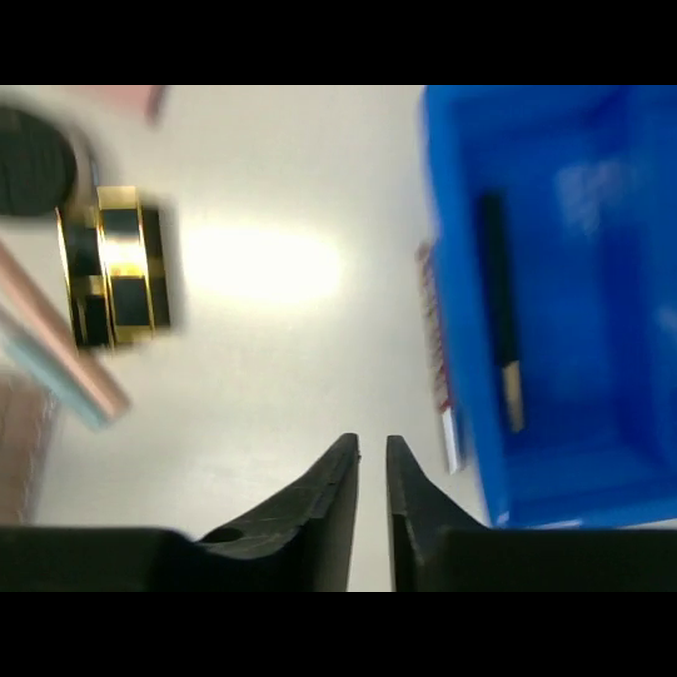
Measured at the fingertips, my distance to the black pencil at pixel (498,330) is 14.5cm.
